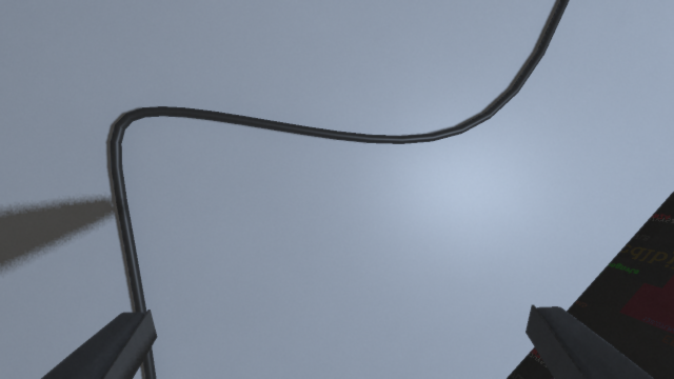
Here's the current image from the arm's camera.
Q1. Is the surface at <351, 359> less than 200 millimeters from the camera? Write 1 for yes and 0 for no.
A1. 0

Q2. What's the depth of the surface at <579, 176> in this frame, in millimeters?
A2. roughly 319 millimeters

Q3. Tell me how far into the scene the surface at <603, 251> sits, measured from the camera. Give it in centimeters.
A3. roughly 33.0 centimeters

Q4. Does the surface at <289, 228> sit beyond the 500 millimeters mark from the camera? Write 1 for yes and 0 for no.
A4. 0

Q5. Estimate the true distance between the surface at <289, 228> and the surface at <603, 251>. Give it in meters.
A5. roughly 0.275 meters

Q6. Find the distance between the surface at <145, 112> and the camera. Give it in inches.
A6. roughly 9.2 inches

